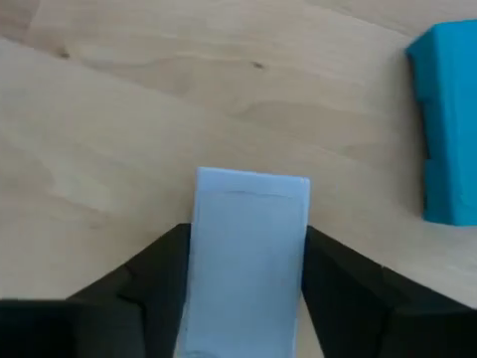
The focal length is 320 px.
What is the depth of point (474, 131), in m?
0.091
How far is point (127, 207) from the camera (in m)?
0.111
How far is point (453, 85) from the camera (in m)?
0.092
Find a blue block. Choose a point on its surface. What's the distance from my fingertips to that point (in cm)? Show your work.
Where the fingertips would meet: at (241, 238), depth: about 11.0 cm
Blue block: at (468, 55), depth: about 9.1 cm
Ahead = object depth - fingertip depth = 9.1 - 11.0 = -1.9 cm
Right of the fingertips: about 6.4 cm
Down from the fingertips: about -5.6 cm
Distance = sqrt(ahead^2 + right^2 + down^2) = sqrt((-1.9)^2 + 6.4^2 + (-5.6)^2) = 8.7 cm
